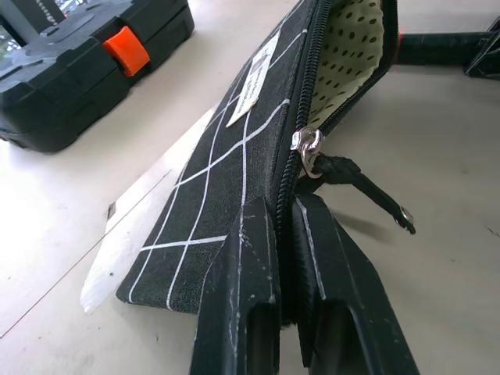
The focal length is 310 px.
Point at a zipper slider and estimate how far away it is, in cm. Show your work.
Pixel: (308, 138)
Endpoints: (305, 171), (307, 126)
Size in pixels = sqrt((307 - 305)^2 + (171 - 126)^2) = 45 px
Real size ≈ 1.3 cm
Distance = focal length * real size / size in pixels = 310 * 1.3 / 45 = 9.0 cm
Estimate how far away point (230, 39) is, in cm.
32.3
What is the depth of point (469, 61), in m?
0.187
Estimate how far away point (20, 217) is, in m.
0.234
